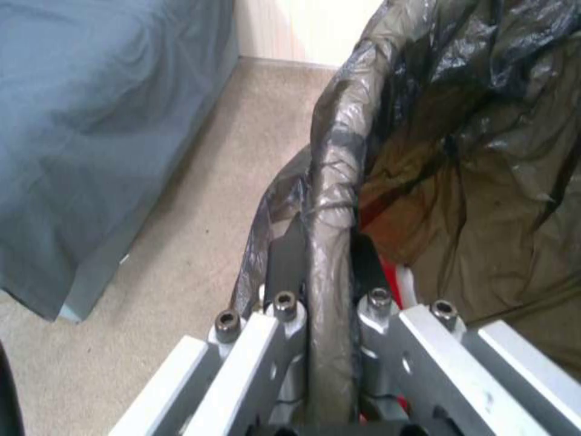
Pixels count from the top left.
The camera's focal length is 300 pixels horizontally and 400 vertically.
(1) Next: depth of the point at (298,45) minus depth of the point at (17,31). A rough figure will do. Answer in a sentence.
Solution: The difference in camera distance, the point at (298,45) minus the point at (17,31), is 440 millimeters.
(2) Please estimate how far the point at (298,45) lies from the point at (451,348). A rough figure will do. Answer in a sentence.
Solution: The Euclidean distance from the point at (298,45) to the point at (451,348) measures 982 millimeters.
(3) Give an estimate of the distance between the point at (17,31) and the point at (252,204). A rough figure will do. Answer in a sentence.
Solution: The distance separating the point at (17,31) and the point at (252,204) is roughly 475 millimeters.
(4) The point at (248,169) and the point at (482,383): distance? A rough figure will do. Reply in plain English.
Solution: Straight-line distance, the point at (248,169) to the point at (482,383): 700 millimeters.
(5) I'm trying to figure out how much farther back the point at (248,169) is than the point at (451,348). Any idea? A rough figure will do. Answer in a sentence.
Solution: Subtracting the depth of the point at (451,348) from that of the point at (248,169) gives 665 millimeters.
(6) Is the distance from the camera to the point at (39,410) greater than the distance to the point at (482,383)? Yes or no?
Solution: yes
(7) How far away does the point at (252,204) sit from the point where this was shot? A rough figure will do. Answer in a sentence.
Solution: By my estimate, the point at (252,204) is 680 millimeters from the camera.
